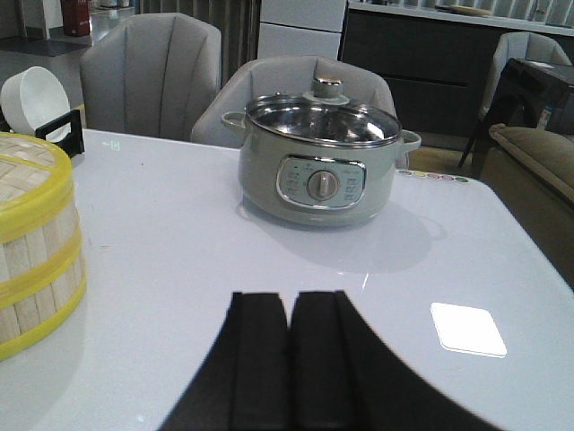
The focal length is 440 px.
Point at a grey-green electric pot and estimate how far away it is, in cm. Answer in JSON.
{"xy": [317, 159], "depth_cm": 57.6}
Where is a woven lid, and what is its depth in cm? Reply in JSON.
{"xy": [37, 184], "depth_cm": 39.1}
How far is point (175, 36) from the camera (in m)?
1.467
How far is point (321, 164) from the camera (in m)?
0.577
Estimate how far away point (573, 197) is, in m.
1.173
